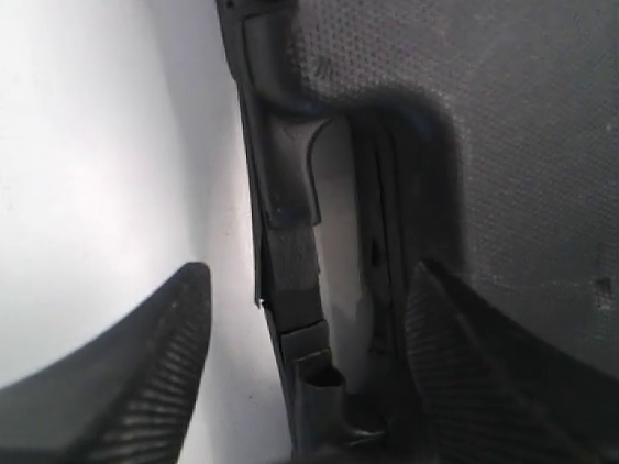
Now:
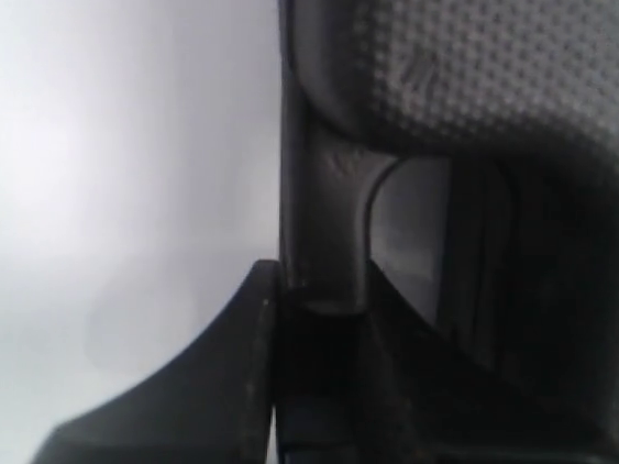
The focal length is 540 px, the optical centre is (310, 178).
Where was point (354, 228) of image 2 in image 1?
moved
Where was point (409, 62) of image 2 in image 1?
moved
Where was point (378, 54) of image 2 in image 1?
moved
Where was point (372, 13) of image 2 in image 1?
moved
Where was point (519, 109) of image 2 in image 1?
moved
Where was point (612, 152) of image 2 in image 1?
moved
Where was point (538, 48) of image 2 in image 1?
moved
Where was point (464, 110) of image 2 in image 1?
moved
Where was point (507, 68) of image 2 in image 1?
moved
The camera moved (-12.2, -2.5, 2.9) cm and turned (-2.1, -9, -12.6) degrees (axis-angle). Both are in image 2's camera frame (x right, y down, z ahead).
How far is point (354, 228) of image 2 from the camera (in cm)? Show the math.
Match in image 1: it moved, so can't triangulate
Estimated depth ~ 9.1 cm
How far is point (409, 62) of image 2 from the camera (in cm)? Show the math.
Match in image 1: it moved, so can't triangulate
Estimated depth ~ 6.8 cm
